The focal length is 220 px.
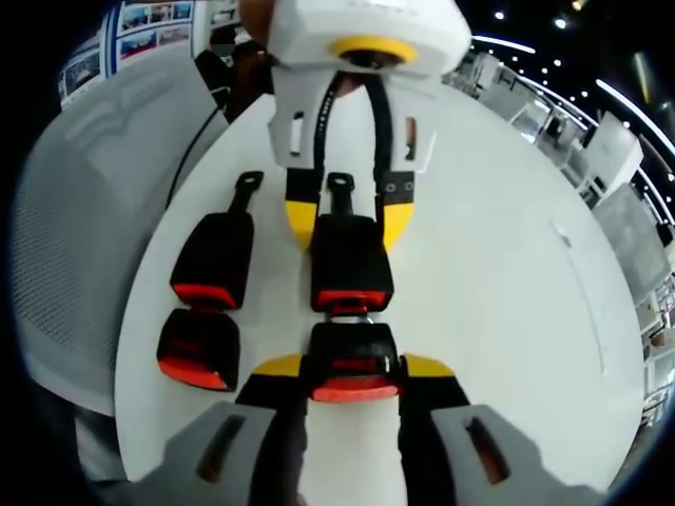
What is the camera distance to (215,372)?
9.2 cm

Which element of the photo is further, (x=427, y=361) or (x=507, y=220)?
(x=507, y=220)

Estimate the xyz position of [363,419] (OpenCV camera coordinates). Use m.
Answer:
(0.012, 0.101, 0.113)

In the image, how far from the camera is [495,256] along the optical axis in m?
0.206

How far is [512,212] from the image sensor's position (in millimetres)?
265

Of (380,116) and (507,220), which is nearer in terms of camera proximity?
(380,116)

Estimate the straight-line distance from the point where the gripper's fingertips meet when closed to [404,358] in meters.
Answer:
0.038

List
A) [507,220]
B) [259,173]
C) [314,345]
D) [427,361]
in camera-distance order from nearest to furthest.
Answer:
[427,361]
[314,345]
[259,173]
[507,220]

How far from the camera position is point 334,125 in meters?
0.321

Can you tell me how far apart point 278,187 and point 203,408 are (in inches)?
8.28

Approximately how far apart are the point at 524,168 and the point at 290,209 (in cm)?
62.5

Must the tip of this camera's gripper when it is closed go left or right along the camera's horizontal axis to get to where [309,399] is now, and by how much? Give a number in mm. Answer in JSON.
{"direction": "left", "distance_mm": 25}

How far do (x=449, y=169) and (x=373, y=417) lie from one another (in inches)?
12.98

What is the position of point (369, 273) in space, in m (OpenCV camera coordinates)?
(0.016, 0.009, 0.138)

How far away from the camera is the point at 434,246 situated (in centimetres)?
19.9

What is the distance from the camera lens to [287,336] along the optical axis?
0.138 meters

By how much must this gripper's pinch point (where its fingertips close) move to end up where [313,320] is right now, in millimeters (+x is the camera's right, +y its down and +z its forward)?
(-25, -19, 21)

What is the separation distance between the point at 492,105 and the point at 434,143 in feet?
4.476

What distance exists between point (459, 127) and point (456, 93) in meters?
0.919

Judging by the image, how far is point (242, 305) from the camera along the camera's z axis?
14.0 cm

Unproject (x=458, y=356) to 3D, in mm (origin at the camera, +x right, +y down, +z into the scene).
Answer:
(86, 75, 142)

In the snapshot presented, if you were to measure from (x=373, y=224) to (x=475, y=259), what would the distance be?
117mm

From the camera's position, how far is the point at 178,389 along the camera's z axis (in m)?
0.101

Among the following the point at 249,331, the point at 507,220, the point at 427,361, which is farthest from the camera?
the point at 507,220

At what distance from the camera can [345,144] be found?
28.5 cm

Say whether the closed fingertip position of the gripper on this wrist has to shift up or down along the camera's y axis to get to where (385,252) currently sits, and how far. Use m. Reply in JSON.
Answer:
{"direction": "up", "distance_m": 0.066}

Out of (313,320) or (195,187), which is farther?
(195,187)
